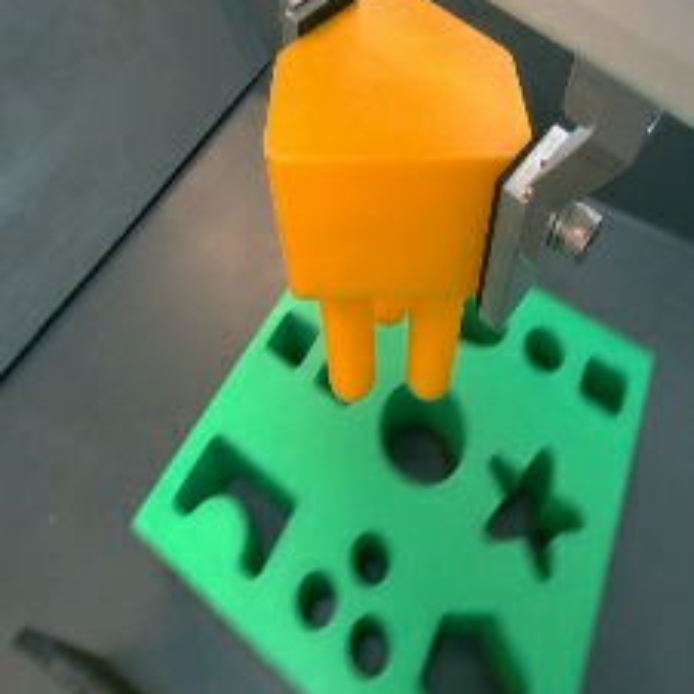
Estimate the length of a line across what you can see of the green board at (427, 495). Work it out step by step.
Actual size ≈ 26.3 cm
Edge pixels: (152, 495), (621, 495)
Size in the image = 621 − 152 = 469 px
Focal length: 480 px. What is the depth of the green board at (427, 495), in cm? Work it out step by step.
Distance from the camera = focal length × actual size / size in the image = 480 × 26.3 / 469 = 26.9 cm
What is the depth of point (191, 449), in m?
0.278
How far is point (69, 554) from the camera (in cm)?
29.8
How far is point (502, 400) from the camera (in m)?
0.293
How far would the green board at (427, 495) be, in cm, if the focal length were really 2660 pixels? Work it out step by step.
Distance from the camera = focal length × actual size / size in the image = 2660 × 26.3 / 469 = 149.2 cm
